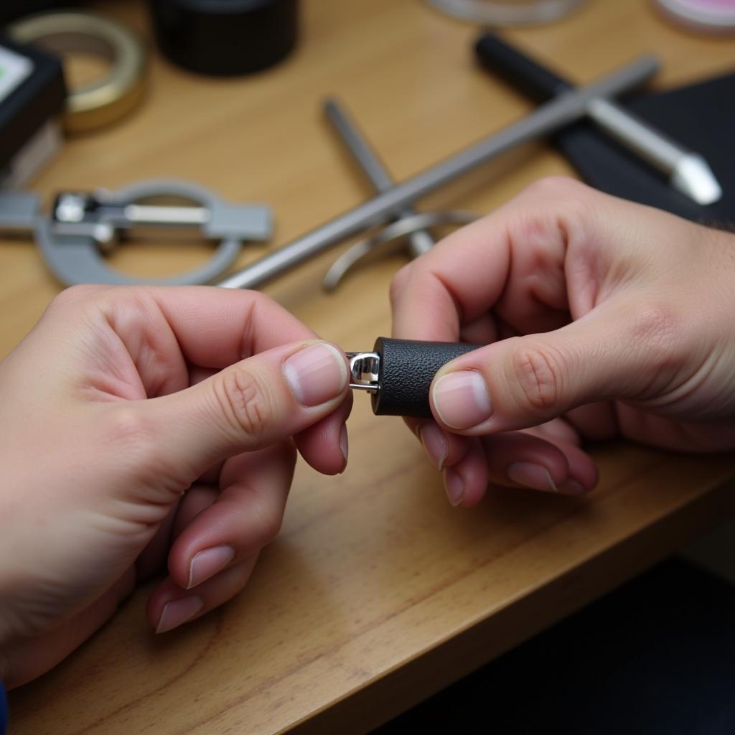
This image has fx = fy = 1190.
The true width of the jeweler's tool located at x=446, y=174 is 0.8cm.
The roll of tape located at x=97, y=43 lies at roughly 64.6cm from the camera.
The distance separating the jeweler's tool located at x=446, y=174 and the roll of tape located at x=97, y=43 is roughly 21.3cm.
